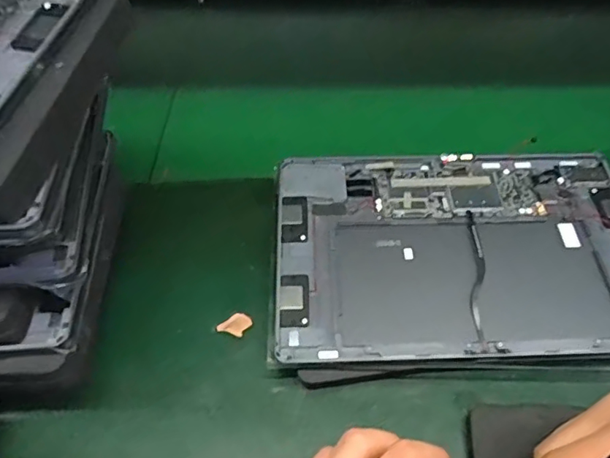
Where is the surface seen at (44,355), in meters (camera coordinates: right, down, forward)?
(-0.135, 0.066, 0.283)

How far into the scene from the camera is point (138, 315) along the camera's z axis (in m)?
0.359

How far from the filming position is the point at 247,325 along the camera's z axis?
0.352m

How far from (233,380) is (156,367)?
0.050 metres

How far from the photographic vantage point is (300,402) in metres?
0.319

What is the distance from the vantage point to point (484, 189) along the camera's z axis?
0.395 meters

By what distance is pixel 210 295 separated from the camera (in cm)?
36.9

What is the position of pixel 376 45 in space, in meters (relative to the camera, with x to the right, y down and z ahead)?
(0.101, -0.256, 0.740)

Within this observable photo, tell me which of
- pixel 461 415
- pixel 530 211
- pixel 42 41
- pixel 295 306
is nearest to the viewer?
pixel 42 41

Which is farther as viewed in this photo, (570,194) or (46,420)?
(570,194)

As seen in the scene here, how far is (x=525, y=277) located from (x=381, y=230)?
103 millimetres

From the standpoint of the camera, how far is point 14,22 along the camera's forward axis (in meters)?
0.278

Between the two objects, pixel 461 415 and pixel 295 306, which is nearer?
pixel 461 415

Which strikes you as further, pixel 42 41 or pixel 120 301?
pixel 120 301

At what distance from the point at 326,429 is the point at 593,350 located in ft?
0.553

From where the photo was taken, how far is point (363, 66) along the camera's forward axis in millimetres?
765

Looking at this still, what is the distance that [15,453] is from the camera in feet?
0.990

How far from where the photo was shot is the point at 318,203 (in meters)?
0.391

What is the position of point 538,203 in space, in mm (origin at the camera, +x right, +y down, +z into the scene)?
(173, -19, 387)

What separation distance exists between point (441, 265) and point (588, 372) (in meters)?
0.109

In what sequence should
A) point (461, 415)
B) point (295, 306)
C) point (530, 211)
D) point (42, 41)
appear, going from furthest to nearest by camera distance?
point (530, 211), point (295, 306), point (461, 415), point (42, 41)

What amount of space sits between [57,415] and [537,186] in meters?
0.360

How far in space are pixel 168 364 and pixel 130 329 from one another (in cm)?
3.7
